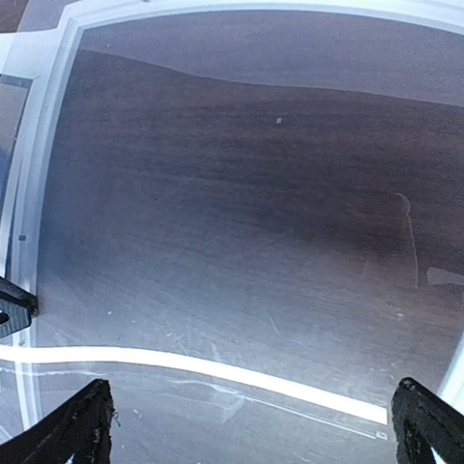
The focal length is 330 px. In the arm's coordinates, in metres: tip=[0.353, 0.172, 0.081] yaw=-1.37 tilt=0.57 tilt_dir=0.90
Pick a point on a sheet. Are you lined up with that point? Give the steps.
Sheet: at (274, 194)
Going straight down, the gripper lands at: (305, 340)
Offset right in the picture ≈ -0.014 m
Offset up in the picture ≈ 0.071 m
Picture right, in the arm's axes = (cos(yaw), sin(yaw)) = (cos(-1.37), sin(-1.37)) = (0.199, -0.980)
Picture up, in the arm's axes = (-sin(yaw), cos(yaw)) = (0.980, 0.199)
Move = offset right * picture right + offset up * picture up = -0.014 * (0.199, -0.980) + 0.071 * (0.980, 0.199) = (0.067, 0.028) m
Goal = tip + move = (0.353, 0.172) + (0.067, 0.028) = (0.420, 0.200) m
Length of the move = sqrt(0.067^2 + 0.028^2) = 0.073 m
Lined up (within 0.02 m)? 0.073 >= 0.02, so no
